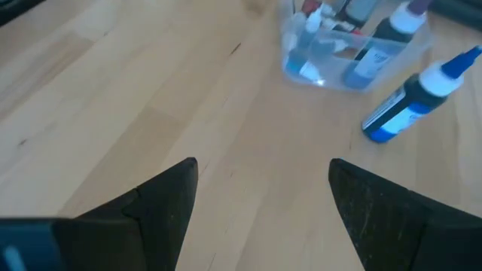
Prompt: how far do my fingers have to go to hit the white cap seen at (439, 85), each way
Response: Right 6 inches, then up 1 inch, then forward 4 inches.

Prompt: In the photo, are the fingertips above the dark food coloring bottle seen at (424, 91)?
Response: No.

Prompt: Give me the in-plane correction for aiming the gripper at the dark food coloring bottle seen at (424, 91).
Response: Right 6 inches, then up 1 inch.

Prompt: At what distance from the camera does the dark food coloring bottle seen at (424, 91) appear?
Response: 8 inches.

